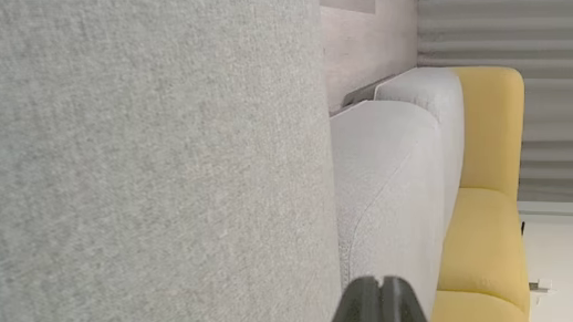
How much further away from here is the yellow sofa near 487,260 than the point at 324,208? ~150.8 cm
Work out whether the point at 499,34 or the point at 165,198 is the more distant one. the point at 499,34
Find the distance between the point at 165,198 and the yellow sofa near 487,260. ~188.1 cm
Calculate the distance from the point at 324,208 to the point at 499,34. ~342.8 cm
